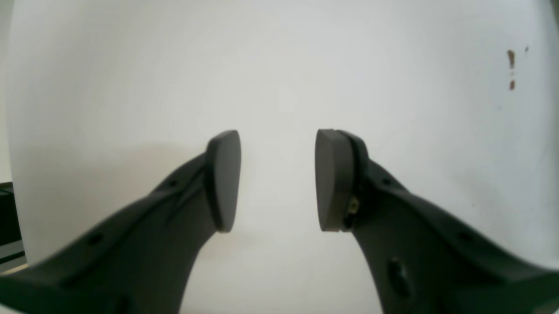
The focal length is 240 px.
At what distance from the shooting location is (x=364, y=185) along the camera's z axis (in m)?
0.081

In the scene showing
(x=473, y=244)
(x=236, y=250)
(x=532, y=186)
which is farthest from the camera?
(x=236, y=250)

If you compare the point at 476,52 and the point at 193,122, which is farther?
the point at 193,122

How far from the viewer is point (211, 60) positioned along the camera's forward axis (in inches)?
7.60

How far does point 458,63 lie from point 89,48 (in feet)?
1.024

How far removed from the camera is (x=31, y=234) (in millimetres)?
273

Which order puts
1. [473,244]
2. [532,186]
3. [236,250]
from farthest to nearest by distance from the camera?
1. [236,250]
2. [532,186]
3. [473,244]

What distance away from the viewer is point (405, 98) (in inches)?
6.15

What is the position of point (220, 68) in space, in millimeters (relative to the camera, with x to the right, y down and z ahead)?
(-51, -73, 191)

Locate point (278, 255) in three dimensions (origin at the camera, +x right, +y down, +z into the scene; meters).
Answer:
(-0.005, 0.076, 0.188)

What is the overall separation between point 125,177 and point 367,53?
235 mm

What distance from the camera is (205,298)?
0.209m

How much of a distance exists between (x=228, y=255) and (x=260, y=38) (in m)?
0.177

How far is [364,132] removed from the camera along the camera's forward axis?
0.164 meters

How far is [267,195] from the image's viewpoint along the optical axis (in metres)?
0.187

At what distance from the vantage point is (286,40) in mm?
176

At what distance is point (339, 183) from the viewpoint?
81 millimetres

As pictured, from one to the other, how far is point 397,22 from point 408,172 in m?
0.099

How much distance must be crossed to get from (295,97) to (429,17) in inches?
3.92

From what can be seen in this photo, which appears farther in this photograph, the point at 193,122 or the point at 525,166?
the point at 193,122

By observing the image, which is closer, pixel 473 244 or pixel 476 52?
pixel 473 244

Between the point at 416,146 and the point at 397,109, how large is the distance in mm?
27

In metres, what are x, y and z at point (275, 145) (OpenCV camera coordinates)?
(-0.007, -0.011, 0.183)
